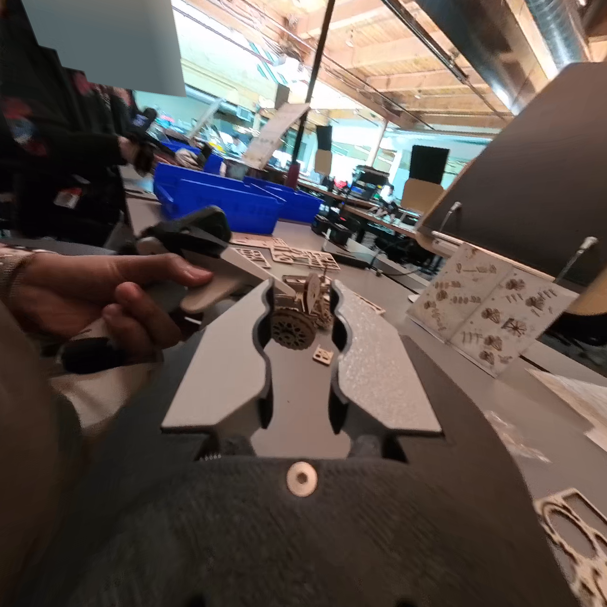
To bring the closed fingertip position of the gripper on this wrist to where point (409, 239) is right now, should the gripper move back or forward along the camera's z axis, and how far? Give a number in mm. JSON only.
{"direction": "forward", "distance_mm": 1888}

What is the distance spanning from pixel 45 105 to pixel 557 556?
142.2cm

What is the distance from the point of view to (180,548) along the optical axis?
0.041 metres

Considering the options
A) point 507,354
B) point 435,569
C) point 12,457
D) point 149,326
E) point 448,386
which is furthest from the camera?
point 507,354

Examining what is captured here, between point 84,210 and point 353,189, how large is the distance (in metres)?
3.081

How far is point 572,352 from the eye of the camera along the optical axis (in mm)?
2292

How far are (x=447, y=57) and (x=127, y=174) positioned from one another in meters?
5.459

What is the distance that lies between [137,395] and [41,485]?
120 mm

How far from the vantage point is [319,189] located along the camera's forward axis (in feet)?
9.056

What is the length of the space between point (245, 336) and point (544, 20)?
3.987 meters

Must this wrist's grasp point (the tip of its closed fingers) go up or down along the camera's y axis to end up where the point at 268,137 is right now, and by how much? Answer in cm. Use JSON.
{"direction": "up", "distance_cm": 85.7}

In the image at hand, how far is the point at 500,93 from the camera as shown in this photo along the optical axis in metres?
3.429

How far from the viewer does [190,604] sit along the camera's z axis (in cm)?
3.7

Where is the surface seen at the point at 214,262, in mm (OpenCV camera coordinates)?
(-67, -31, 193)

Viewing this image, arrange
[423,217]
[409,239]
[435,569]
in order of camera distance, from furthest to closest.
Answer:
[409,239]
[423,217]
[435,569]

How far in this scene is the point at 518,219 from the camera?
450 millimetres

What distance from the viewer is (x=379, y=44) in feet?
16.392

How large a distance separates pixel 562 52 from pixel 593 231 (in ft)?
12.909

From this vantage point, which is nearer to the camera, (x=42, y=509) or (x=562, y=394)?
(x=42, y=509)

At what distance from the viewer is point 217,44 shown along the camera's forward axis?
15.765ft

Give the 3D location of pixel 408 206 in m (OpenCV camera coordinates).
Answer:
(0.845, -0.779, 2.054)

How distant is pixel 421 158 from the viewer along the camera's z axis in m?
1.826

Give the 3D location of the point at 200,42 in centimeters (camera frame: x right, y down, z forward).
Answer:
(-190.5, -482.5, 471.4)

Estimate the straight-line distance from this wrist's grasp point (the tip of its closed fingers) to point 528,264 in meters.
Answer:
0.456

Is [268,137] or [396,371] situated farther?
[268,137]

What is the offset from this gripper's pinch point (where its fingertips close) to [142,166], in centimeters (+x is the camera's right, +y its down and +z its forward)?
(-54.4, -44.7, 70.7)
